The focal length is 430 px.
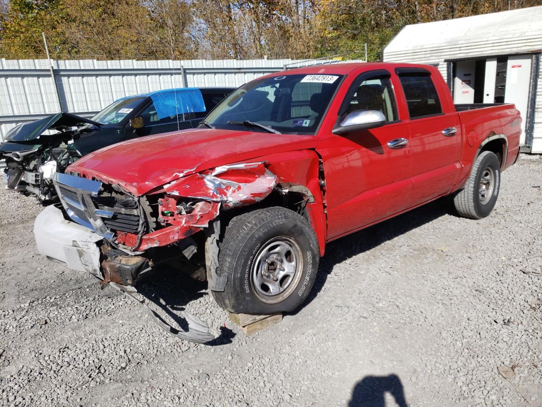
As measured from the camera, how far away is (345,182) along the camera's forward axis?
3656mm

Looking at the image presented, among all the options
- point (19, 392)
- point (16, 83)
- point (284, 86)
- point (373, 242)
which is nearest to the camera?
point (19, 392)

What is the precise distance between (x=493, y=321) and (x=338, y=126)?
1.99 m

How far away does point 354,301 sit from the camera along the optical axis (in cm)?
374

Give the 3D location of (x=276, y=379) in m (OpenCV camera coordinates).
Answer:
(0.04, 1.17, 2.85)

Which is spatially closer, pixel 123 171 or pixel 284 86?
pixel 123 171

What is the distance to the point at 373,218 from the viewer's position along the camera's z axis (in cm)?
412

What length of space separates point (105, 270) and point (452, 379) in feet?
7.99

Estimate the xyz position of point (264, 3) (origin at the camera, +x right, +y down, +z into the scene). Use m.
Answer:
(-0.32, -9.85, 21.05)

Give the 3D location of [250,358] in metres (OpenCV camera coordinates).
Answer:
(-0.14, 1.12, 3.07)

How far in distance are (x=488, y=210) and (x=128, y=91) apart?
9648 millimetres

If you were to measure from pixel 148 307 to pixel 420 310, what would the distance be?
2187 mm

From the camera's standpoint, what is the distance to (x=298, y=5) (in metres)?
21.8

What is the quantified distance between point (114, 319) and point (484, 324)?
9.86 ft

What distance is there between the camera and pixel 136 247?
2836mm

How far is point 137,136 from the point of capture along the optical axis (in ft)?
23.9

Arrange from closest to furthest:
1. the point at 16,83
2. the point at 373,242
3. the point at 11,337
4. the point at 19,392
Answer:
the point at 19,392 < the point at 11,337 < the point at 373,242 < the point at 16,83

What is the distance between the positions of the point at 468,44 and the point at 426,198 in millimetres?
7557

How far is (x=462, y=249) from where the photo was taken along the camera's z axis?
15.6ft

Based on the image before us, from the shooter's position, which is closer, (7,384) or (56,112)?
(7,384)

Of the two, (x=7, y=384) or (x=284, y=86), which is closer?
(x=7, y=384)

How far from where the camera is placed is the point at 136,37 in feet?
64.5

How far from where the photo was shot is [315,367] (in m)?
2.95
